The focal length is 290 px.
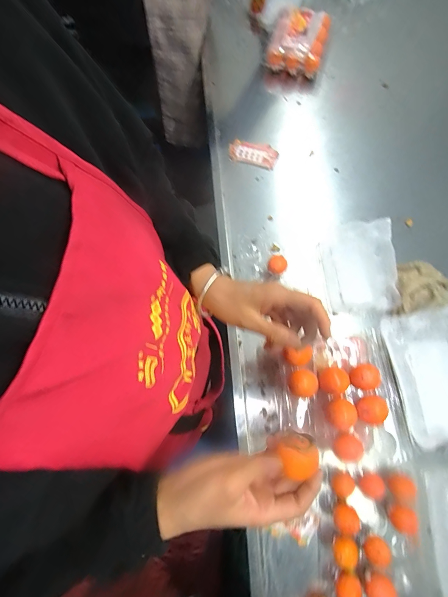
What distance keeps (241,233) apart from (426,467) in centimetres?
58.9

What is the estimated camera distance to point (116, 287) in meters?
0.217

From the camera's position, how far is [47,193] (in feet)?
0.617

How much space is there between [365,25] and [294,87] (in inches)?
14.13

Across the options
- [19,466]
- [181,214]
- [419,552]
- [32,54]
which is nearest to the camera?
[19,466]

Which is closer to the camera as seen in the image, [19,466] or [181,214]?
[19,466]

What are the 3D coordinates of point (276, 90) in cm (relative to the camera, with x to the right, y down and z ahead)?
(13.9, -54.4, 79.6)

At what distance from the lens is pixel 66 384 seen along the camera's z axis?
0.183 metres

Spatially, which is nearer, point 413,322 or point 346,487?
point 413,322

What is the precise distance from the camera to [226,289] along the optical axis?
347 mm

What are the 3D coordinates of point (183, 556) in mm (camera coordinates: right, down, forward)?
(-113, 717, 786)

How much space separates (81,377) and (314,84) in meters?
0.904

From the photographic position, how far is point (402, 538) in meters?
0.490

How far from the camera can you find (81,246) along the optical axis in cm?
18.7

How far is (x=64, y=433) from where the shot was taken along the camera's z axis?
0.183 meters

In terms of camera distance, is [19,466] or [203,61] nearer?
[19,466]

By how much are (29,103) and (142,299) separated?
0.145 meters

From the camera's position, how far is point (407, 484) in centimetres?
48.4

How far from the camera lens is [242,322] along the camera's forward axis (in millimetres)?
333

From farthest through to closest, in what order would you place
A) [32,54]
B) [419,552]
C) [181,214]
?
[419,552] → [181,214] → [32,54]

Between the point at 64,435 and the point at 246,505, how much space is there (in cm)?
22.3

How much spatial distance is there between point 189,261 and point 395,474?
51.8 centimetres

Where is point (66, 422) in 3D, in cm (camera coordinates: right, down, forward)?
(-9.9, 7.8, 18.4)
